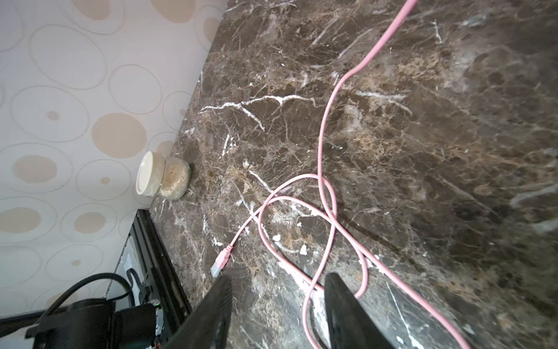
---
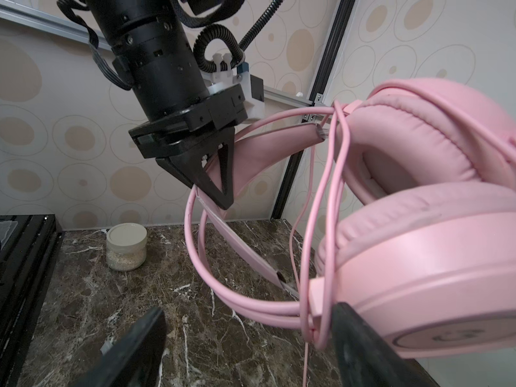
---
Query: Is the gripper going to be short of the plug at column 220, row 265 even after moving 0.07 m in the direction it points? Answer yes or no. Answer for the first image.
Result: Yes
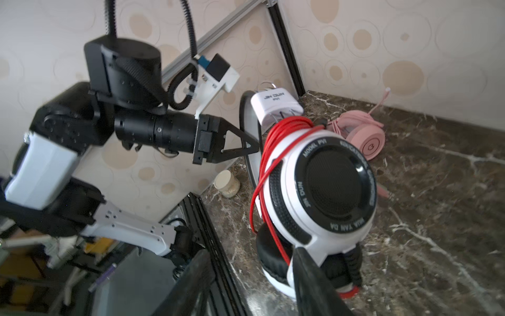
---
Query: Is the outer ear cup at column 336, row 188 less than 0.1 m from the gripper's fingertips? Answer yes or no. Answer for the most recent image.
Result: Yes
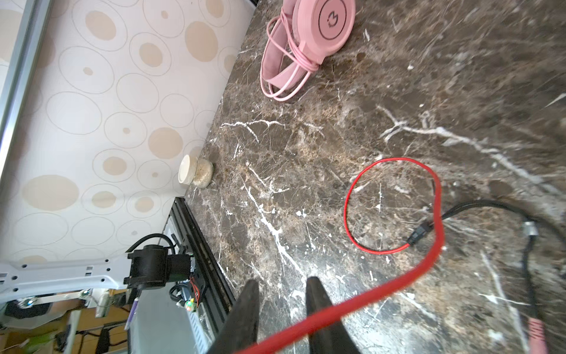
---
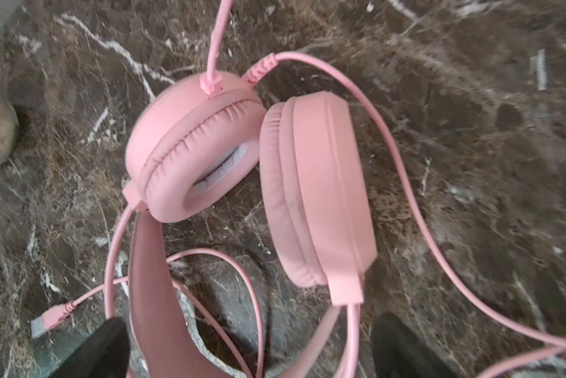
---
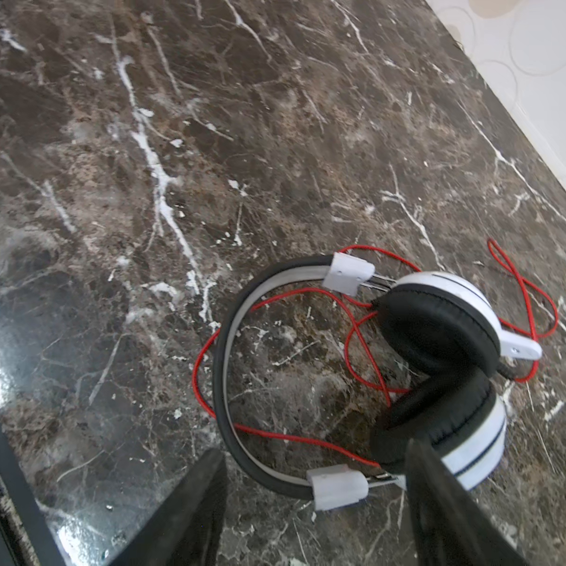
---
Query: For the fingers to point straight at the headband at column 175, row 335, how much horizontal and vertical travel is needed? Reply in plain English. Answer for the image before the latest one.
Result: To line the gripper up with the headband at column 175, row 335, it should move 0.053 m left and 0.118 m down.
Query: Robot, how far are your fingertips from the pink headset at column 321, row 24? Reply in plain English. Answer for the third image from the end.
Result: The gap from the gripper tips to the pink headset at column 321, row 24 is around 0.349 m.
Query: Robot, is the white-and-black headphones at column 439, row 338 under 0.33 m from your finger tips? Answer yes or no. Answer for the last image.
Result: Yes
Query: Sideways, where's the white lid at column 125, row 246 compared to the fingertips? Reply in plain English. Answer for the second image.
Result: To be in line with the white lid at column 125, row 246, the fingertips should slide 0.253 m left.
